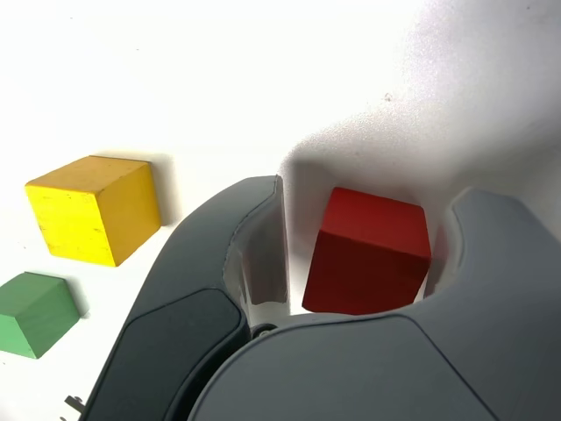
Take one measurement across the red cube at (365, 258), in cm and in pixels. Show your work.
True span: about 3.8 cm
Opposite edges: (315, 247), (427, 272)
Span in pixels = sqrt((427 - 315)^2 + (272 - 247)^2) = 115 px
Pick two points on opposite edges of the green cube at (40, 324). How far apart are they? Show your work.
True span: about 5.7 cm
Opposite edges: (40, 274), (40, 356)
Span in pixels = 356 - 274 = 82 px
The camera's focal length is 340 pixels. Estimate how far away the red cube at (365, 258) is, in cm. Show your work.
Depth = focal length * true span / span in pixels = 340 * 3.8 / 115 = 11.2 cm
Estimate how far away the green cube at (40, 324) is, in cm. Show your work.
Depth = focal length * true span / span in pixels = 340 * 5.7 / 82 = 23.6 cm
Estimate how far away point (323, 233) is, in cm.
12.1
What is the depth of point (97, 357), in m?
0.288
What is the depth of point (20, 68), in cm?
17.5
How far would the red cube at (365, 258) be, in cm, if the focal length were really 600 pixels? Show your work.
Depth = focal length * true span / span in pixels = 600 * 3.8 / 115 = 19.8 cm
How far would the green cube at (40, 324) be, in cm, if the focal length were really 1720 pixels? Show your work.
Depth = focal length * true span / span in pixels = 1720 * 5.7 / 82 = 119.6 cm
